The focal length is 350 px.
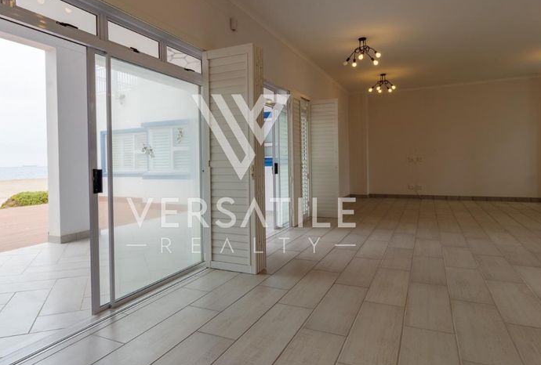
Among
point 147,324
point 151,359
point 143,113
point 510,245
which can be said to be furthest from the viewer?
point 510,245

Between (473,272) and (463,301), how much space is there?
85 cm

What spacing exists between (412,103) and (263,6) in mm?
6915

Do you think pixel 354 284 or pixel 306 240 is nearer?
pixel 354 284

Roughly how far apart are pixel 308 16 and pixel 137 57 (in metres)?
2.87

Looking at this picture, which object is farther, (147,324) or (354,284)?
(354,284)

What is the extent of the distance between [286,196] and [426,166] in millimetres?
5717

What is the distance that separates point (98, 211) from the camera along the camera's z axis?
243 centimetres

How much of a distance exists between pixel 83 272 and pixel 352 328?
8.89ft

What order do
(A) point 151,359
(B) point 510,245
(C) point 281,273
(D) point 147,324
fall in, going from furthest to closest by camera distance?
(B) point 510,245 > (C) point 281,273 > (D) point 147,324 > (A) point 151,359

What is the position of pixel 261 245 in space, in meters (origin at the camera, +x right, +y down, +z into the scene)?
(-0.10, 0.62, 3.50)

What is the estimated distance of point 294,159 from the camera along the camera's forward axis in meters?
5.98

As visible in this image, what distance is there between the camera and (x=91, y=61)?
2.33 meters

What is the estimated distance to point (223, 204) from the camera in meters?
3.49

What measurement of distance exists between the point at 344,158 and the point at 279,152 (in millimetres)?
4453

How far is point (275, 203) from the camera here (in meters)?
5.68

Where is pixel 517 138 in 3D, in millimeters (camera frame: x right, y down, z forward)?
(6085, -1116, 9236)

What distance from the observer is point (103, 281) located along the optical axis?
2.53m

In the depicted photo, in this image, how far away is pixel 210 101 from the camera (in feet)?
11.4

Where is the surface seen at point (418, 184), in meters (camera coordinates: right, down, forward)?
(4.03, 0.04, 10.07)

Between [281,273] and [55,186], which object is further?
[55,186]

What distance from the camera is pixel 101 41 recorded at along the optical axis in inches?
93.1

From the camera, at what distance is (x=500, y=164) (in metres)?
9.42
